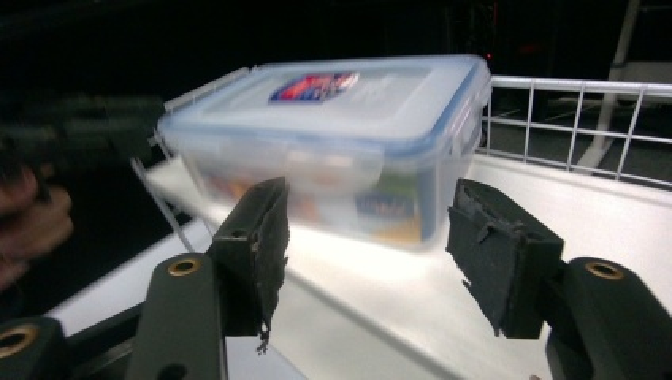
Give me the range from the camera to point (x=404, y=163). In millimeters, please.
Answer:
143 mm from the camera.
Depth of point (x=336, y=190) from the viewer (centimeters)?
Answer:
Somewhere near 17.3 cm.
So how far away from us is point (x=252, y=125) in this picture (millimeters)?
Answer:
185 mm or so.
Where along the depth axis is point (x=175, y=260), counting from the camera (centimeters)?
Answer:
Its depth is about 6.9 cm.
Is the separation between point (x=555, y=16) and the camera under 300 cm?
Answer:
Yes
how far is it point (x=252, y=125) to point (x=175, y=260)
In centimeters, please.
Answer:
Just about 12.7 cm.
